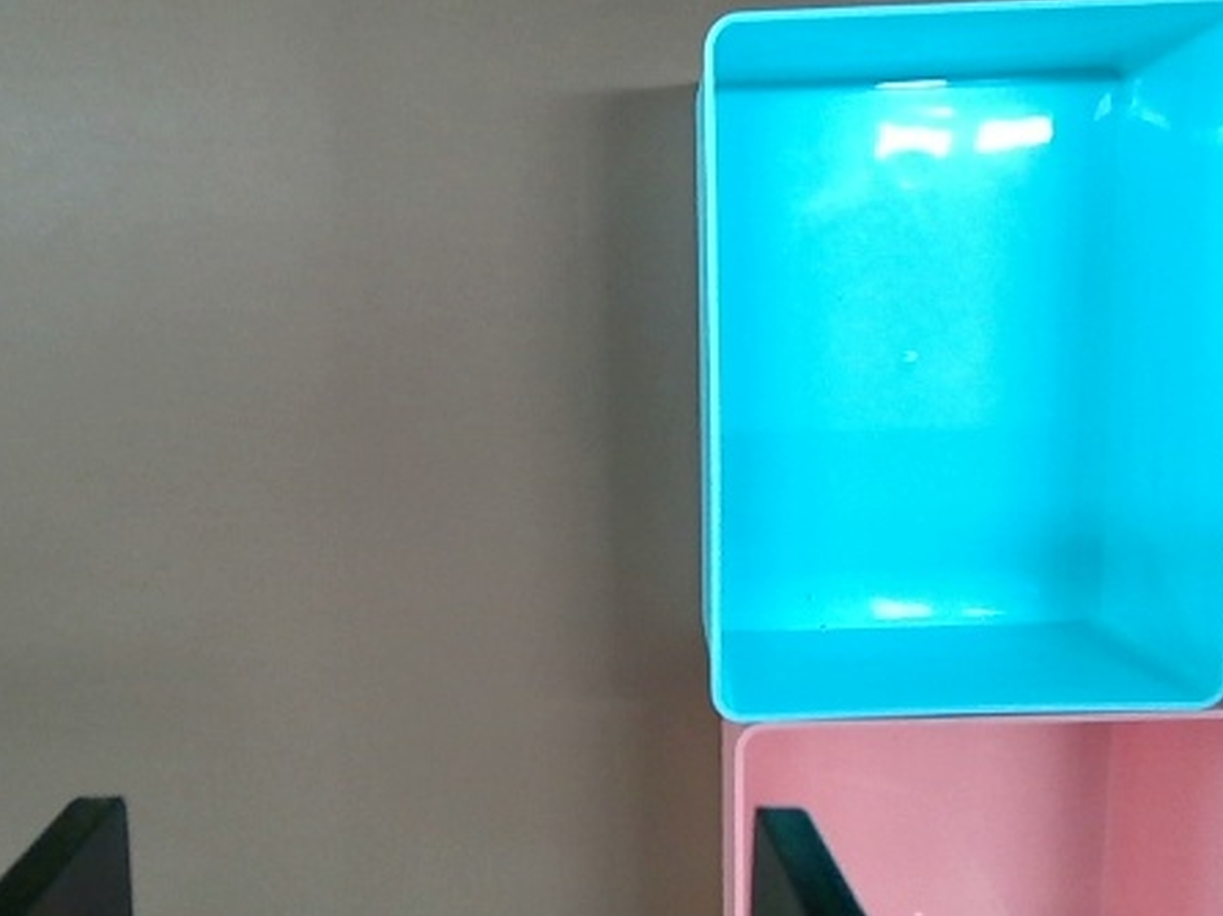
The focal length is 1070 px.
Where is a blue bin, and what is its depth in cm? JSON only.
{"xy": [980, 212], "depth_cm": 55.3}
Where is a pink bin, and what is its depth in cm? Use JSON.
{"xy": [1070, 848], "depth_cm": 59.9}
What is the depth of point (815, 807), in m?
0.60
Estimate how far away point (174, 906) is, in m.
0.63
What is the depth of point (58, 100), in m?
0.56
